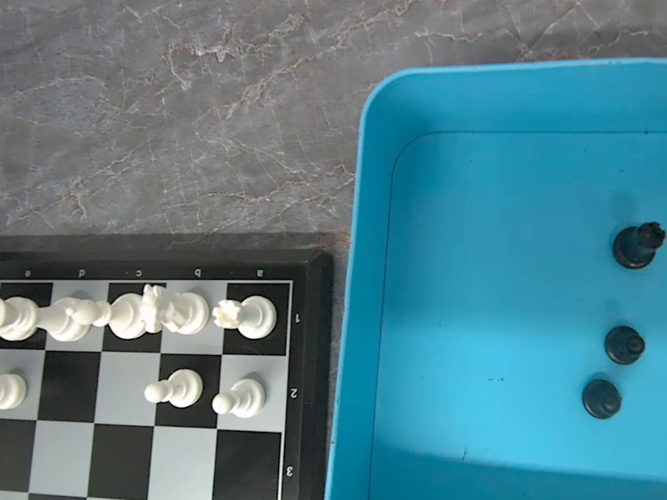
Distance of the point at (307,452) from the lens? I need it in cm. 20.6 centimeters
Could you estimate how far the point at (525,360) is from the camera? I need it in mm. 190 millimeters
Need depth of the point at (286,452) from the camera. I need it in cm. 20.8 centimeters
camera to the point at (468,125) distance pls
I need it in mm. 211 millimeters
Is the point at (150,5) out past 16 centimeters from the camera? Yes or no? yes
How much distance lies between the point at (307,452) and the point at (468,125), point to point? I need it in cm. 15.8 centimeters
